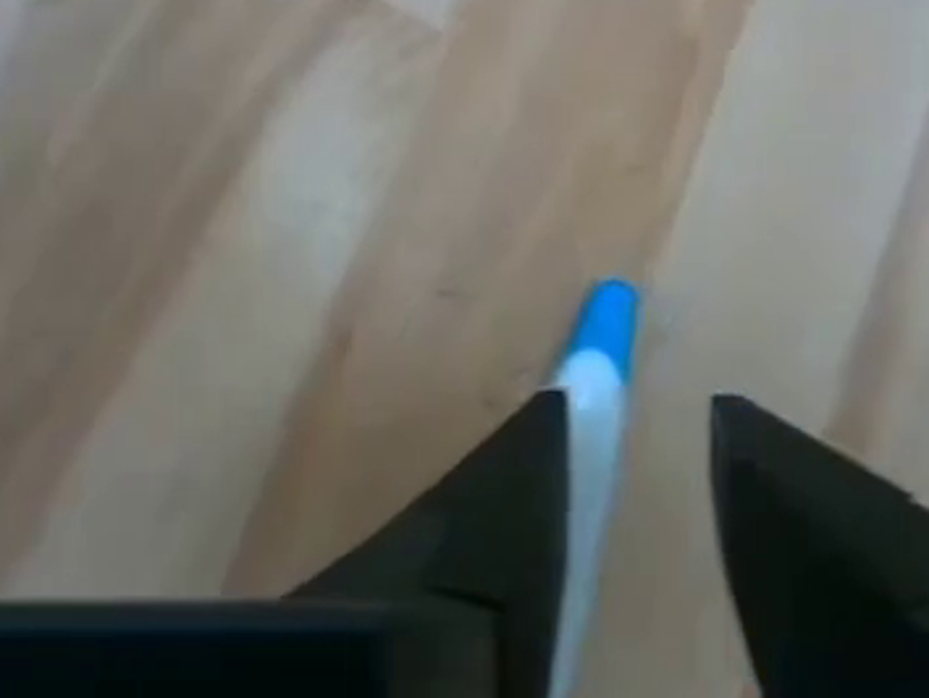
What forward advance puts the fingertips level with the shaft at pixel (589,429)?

1.2 cm forward.

